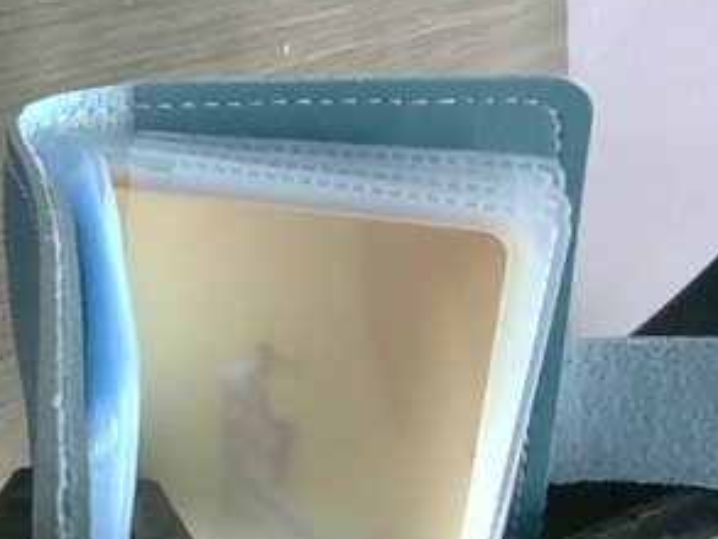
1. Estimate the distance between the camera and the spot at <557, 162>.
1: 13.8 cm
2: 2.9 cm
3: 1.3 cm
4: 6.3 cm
1
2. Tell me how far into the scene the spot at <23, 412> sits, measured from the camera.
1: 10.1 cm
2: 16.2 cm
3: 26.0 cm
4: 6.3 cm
3
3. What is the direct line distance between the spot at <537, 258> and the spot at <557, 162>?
1.2 cm.
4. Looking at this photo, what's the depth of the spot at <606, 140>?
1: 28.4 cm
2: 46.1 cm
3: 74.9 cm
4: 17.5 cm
3
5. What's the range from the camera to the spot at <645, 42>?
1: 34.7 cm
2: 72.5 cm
2
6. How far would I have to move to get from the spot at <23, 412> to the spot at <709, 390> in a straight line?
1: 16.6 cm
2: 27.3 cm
1
